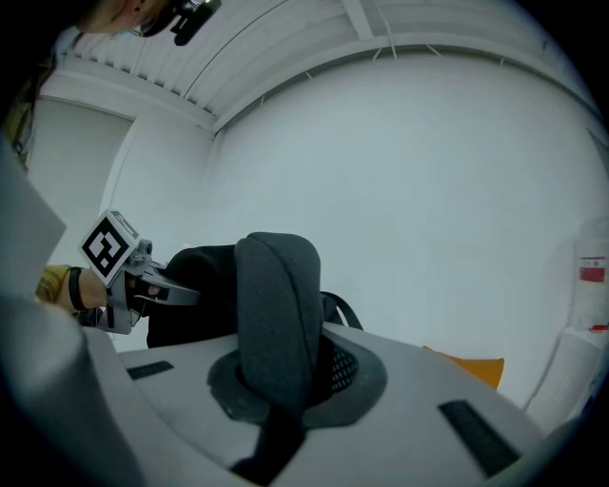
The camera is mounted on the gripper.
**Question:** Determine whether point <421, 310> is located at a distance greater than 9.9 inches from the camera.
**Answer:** yep

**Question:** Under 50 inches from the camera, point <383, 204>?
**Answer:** yep

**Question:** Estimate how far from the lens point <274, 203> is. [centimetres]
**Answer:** around 83.3 centimetres

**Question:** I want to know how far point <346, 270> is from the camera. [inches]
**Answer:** around 23.5 inches

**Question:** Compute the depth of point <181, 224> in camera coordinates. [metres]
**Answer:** around 1.204 metres

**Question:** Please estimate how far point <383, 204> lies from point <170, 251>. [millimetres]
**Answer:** around 1756 millimetres

